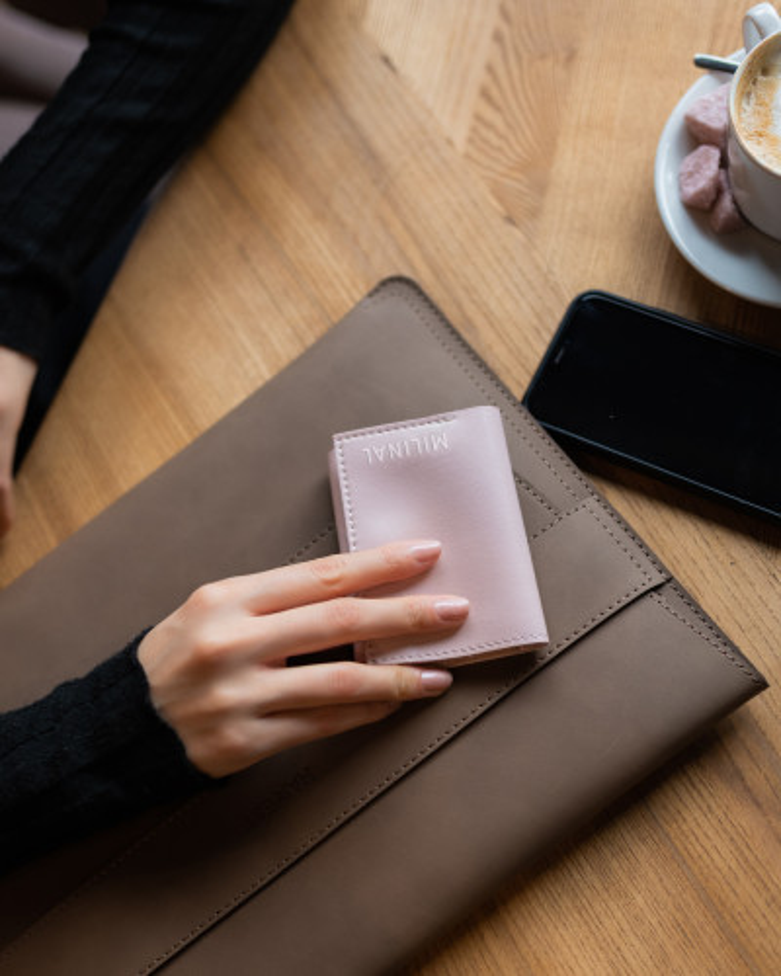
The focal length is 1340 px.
Measured side to side, is the pink wallet larger than 20 centimeters?
no

Work out how far the pink wallet is from the camera's viewpoint.
62.2 centimeters

